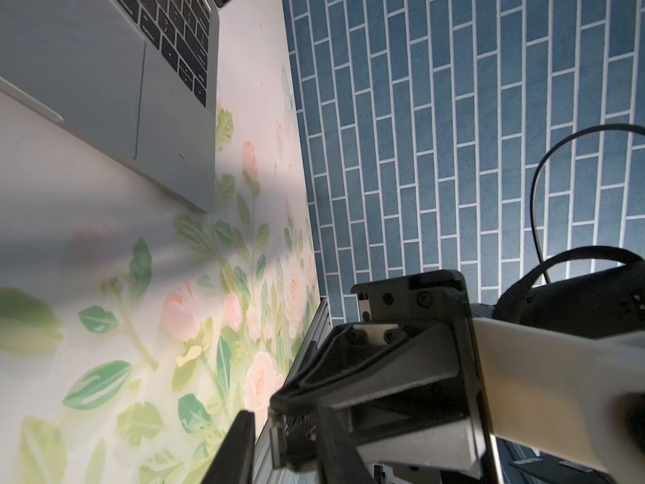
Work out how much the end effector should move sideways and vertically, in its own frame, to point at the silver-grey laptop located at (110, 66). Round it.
10 cm left, 11 cm up.
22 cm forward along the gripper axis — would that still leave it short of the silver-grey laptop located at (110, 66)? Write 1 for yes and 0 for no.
0
